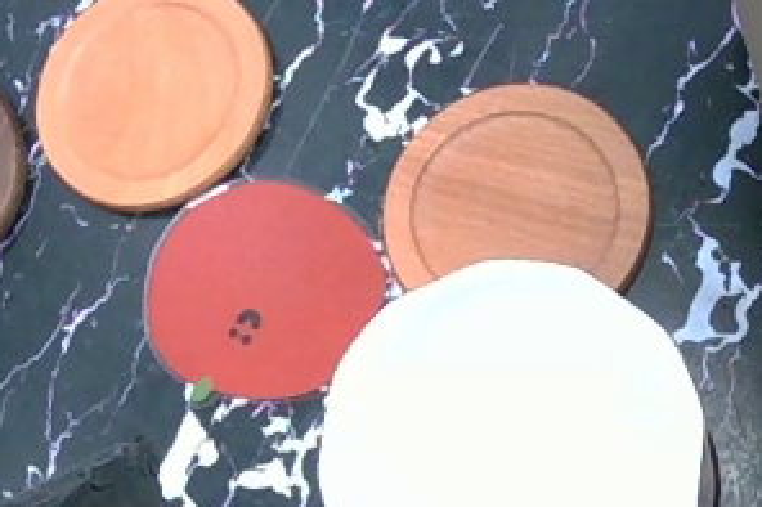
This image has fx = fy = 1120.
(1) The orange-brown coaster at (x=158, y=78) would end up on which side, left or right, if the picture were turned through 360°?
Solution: left
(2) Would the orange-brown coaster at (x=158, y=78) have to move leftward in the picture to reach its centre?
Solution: no
